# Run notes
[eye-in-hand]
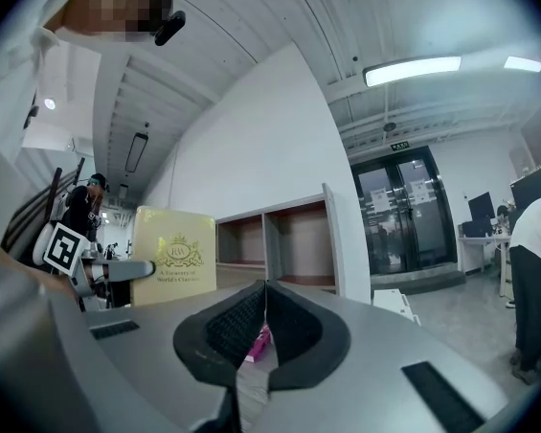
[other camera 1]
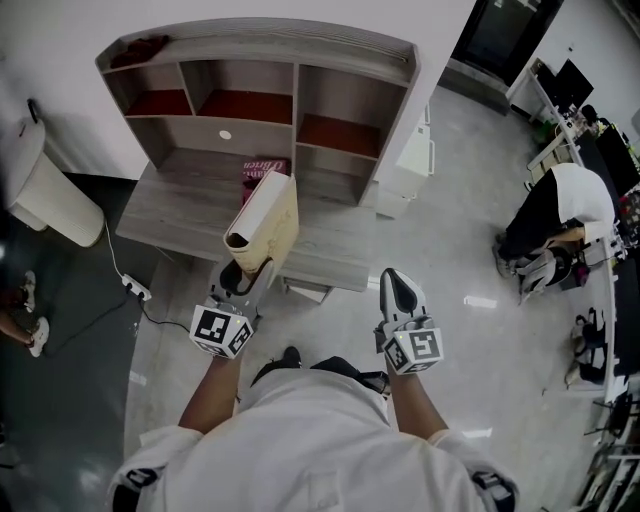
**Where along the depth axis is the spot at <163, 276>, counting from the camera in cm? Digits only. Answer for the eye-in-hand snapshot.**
21.5

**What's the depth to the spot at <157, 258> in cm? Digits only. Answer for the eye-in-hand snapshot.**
21.8

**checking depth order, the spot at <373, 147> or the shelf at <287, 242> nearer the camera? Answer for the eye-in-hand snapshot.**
shelf at <287, 242>

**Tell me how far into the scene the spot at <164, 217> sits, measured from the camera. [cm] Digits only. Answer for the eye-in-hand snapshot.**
24.2

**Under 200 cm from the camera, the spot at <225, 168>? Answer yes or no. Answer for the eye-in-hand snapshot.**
yes

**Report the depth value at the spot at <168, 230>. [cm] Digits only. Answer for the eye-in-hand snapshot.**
24.2

